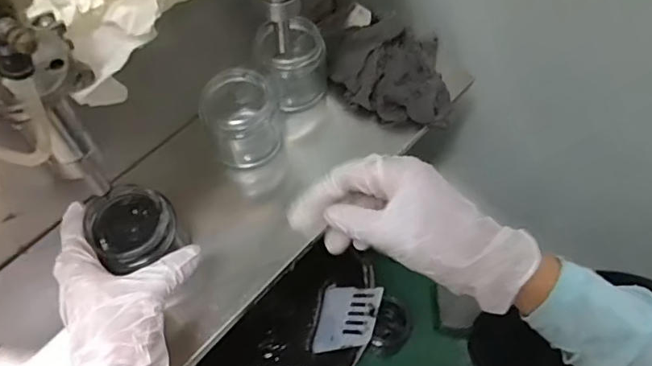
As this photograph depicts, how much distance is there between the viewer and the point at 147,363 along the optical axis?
326 millimetres

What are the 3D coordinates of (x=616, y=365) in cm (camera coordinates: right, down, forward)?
(15.8, 10.0, 29.1)

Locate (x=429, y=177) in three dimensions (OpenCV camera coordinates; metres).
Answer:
(0.060, -0.003, 0.315)

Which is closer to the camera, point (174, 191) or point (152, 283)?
point (152, 283)

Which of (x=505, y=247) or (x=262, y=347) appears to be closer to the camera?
(x=505, y=247)

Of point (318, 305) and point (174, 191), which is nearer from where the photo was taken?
point (174, 191)

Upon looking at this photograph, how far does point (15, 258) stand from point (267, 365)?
0.35 meters

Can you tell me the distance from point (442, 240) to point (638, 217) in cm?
42.8

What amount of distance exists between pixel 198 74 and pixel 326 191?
258 mm

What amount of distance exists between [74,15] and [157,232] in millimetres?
159

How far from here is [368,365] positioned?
28.26 inches

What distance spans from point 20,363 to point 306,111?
1.068 ft

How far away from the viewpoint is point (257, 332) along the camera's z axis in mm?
729

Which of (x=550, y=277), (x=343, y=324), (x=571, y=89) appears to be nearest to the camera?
(x=550, y=277)

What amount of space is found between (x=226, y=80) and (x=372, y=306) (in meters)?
0.34

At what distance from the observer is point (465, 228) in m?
0.31

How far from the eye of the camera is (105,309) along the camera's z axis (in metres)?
0.34

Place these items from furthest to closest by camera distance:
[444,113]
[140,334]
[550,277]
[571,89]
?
1. [571,89]
2. [444,113]
3. [140,334]
4. [550,277]

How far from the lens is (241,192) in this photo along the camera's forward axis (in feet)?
1.76

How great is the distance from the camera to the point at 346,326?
0.68 metres

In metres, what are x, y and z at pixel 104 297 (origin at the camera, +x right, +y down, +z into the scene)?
(-0.138, 0.071, 0.340)

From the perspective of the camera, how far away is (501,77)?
2.138ft

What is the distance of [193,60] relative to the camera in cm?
53.7
